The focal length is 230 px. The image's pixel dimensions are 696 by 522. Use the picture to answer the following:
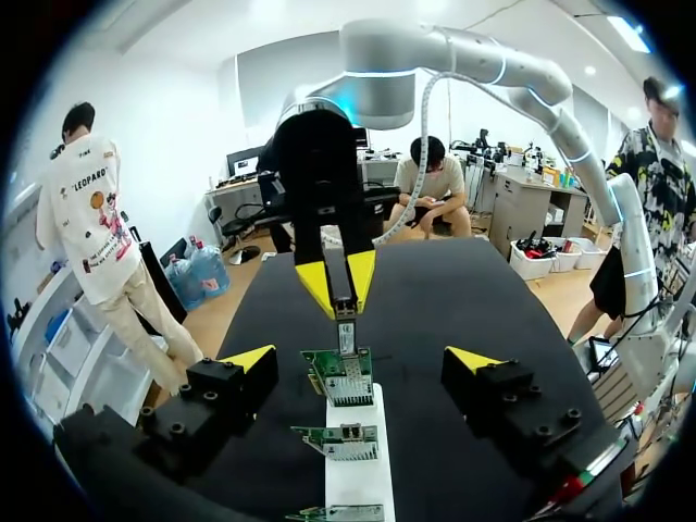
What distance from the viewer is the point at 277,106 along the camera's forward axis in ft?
7.528

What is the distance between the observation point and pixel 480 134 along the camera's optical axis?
5.714ft

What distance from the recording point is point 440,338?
37.0 centimetres

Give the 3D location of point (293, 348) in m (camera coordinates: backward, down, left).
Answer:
(-0.381, 0.148, 0.117)

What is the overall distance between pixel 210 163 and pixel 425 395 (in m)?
3.120

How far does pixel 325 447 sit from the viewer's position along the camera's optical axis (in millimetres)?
157

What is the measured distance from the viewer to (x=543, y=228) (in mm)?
1561

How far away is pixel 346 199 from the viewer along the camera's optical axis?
0.633ft

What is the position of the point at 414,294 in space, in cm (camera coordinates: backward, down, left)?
(-47.6, 6.0, -12.0)

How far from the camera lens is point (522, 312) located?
0.383 metres

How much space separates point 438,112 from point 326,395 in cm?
304.9

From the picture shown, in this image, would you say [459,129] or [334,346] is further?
[459,129]

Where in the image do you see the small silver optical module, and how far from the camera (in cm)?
[346,335], 16.8 cm

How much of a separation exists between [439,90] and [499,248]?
6.677 feet

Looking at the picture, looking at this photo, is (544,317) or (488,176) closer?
(544,317)

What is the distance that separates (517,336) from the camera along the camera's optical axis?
339 millimetres

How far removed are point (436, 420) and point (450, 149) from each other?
2.514 meters

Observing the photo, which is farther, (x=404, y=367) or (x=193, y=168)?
(x=193, y=168)
